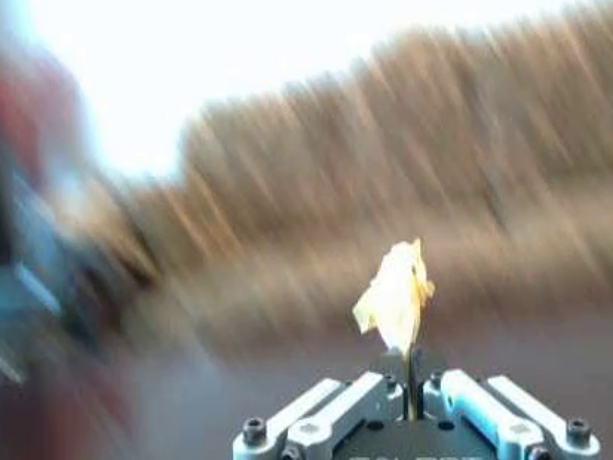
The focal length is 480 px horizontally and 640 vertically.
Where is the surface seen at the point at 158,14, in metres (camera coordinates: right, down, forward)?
(-0.705, -0.784, 2.417)

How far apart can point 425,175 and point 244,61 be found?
101.1 centimetres

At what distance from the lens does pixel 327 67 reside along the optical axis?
2.17 metres

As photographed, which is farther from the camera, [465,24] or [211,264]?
[465,24]

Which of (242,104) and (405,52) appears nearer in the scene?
(405,52)

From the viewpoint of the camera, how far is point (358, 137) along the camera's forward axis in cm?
186.5

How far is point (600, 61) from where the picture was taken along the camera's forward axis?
152.5cm

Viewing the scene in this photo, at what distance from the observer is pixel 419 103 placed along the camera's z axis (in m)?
1.78

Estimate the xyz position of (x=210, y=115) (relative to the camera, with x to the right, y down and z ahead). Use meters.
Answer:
(-0.440, -0.405, 2.321)

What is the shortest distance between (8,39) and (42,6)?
23.5 centimetres

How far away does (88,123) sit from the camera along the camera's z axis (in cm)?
261.1

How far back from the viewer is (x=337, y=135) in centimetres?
189.2

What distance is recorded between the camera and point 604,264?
100.0 centimetres

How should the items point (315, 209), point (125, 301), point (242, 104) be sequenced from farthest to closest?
point (242, 104) → point (315, 209) → point (125, 301)

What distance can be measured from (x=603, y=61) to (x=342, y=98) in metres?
0.95

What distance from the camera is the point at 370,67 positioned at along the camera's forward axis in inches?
81.48

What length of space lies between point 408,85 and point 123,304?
3.719ft
